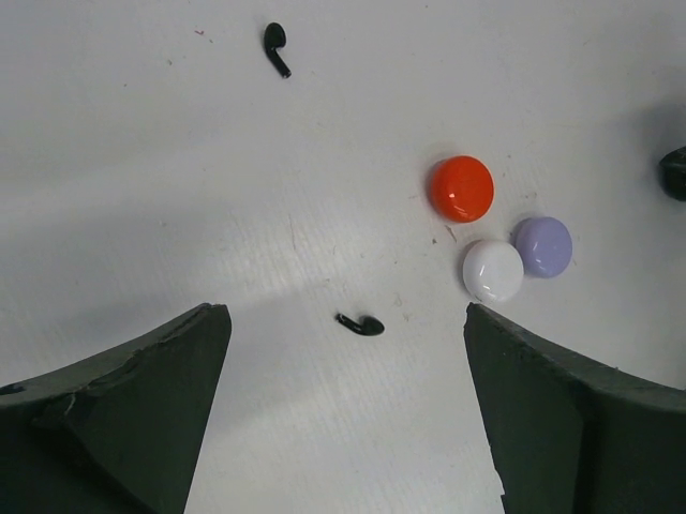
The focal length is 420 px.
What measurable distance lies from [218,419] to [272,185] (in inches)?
5.88

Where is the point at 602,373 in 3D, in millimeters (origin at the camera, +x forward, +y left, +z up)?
(84, -53, -23)

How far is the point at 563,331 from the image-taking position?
13.96 inches

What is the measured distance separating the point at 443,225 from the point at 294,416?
0.564ft

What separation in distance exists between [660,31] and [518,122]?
21.3 cm

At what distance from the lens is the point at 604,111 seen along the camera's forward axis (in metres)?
0.38

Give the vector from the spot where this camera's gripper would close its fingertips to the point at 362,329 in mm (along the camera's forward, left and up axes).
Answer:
(135, -13, -28)

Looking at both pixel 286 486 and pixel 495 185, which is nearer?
pixel 286 486

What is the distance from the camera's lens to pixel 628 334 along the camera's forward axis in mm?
383

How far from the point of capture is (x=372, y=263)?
294mm

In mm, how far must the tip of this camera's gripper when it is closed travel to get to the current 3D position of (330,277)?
134

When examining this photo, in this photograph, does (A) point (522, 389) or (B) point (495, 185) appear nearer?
(A) point (522, 389)

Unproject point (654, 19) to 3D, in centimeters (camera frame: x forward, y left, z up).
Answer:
(40.8, -30.4, 23.6)

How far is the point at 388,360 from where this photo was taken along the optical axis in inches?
11.67

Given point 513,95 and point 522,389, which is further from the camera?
point 513,95

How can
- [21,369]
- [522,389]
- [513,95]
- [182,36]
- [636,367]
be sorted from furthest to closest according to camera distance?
[636,367] → [513,95] → [182,36] → [21,369] → [522,389]

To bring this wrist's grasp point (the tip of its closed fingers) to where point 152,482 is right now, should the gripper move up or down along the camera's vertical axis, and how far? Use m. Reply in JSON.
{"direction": "down", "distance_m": 0.033}

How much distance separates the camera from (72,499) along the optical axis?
0.07 m

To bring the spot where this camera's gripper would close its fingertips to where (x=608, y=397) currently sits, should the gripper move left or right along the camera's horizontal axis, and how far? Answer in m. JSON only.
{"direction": "right", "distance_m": 0.043}

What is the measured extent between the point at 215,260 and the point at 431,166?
0.17m

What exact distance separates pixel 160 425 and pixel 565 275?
0.35 m

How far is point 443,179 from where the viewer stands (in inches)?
11.76

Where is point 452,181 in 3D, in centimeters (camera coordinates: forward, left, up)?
(29.8, -7.8, 5.7)

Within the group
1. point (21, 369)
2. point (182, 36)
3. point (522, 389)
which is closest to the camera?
point (522, 389)

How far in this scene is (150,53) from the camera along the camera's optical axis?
24.8 cm

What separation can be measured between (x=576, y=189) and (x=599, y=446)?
0.35 meters

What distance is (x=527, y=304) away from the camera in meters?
0.34
